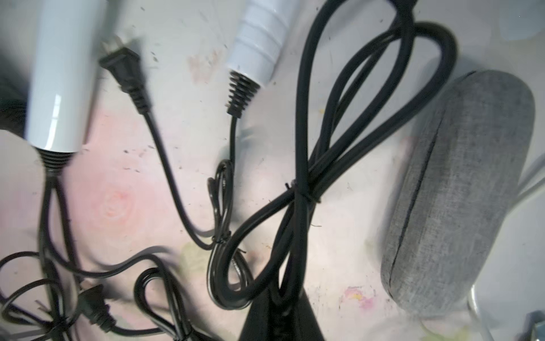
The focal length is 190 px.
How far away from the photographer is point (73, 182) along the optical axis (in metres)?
0.19

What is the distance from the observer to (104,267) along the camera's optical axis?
200 mm

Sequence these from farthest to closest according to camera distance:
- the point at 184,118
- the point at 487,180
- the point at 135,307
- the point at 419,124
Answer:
the point at 135,307 → the point at 184,118 → the point at 419,124 → the point at 487,180

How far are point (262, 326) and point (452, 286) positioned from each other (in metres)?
0.14

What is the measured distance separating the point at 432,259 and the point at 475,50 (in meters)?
0.15

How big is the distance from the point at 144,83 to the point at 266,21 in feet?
0.40

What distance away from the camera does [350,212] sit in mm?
164

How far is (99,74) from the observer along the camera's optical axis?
17.9 cm

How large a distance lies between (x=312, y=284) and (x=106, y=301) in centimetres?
21.9

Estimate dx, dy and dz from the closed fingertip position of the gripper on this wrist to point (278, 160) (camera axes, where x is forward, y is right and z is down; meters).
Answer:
(0.072, 0.003, -0.063)

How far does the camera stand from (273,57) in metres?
0.14

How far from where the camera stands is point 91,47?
151 millimetres

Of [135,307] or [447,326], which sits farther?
[135,307]

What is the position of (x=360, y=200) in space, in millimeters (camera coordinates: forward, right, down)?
(162, 74, 20)

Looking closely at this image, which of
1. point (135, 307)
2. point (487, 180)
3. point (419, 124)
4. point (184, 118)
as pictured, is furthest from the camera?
point (135, 307)

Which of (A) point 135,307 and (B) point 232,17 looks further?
(A) point 135,307

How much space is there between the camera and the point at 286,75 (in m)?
0.16

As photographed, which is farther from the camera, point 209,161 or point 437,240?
point 209,161

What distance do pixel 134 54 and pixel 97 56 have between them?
2.8 cm

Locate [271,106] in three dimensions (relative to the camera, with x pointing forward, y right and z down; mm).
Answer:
(163, -2, -55)

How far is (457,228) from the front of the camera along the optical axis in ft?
0.39

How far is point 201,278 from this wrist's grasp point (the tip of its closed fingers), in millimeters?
123

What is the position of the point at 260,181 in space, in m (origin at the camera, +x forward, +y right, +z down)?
(0.170, -0.012, 0.005)

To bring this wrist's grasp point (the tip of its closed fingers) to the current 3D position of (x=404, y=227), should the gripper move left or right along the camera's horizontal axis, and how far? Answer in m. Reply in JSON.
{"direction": "right", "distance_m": 0.094}

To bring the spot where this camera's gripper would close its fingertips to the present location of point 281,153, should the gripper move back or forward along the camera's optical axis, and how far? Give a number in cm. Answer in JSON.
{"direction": "forward", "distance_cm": 7.1}

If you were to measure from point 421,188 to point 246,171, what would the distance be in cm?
13.2

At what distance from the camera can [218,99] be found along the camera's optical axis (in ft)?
0.55
